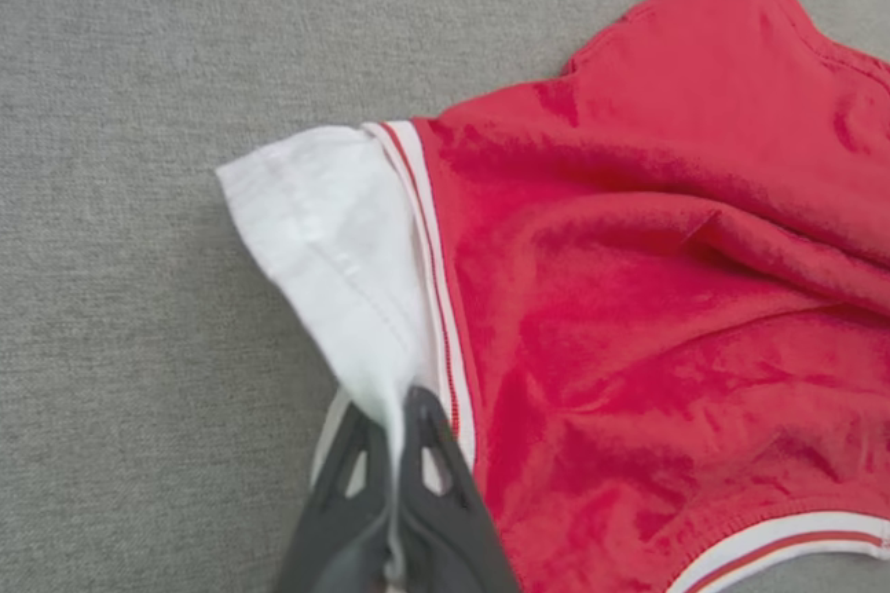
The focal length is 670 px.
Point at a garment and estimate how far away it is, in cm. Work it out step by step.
Location: (728, 313)
Endpoints: (565, 69), (796, 555)
Span in the image = sqrt((796 - 565)^2 + (555 - 69)^2) = 538 px
True span: about 19.4 cm
Distance = focal length * true span / span in the image = 670 * 19.4 / 538 = 24.2 cm
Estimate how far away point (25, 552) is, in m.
0.16
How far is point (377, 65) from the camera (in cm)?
23.1
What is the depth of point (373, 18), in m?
0.24
